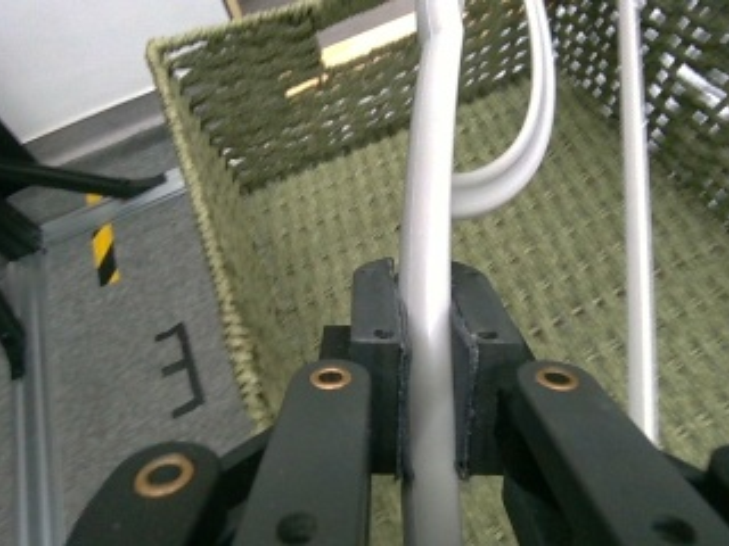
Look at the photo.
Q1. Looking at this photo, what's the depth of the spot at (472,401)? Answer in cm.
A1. Looks like 8.0 cm.

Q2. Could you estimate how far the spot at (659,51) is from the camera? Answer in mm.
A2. Estimated at 266 mm.

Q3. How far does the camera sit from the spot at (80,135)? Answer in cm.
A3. Depth: 131.6 cm.

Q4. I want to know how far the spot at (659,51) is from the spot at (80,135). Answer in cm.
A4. Best guess: 141.7 cm.

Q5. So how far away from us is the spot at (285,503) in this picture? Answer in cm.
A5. Approximately 5.1 cm.

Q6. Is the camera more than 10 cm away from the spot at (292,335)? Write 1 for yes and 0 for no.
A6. 1

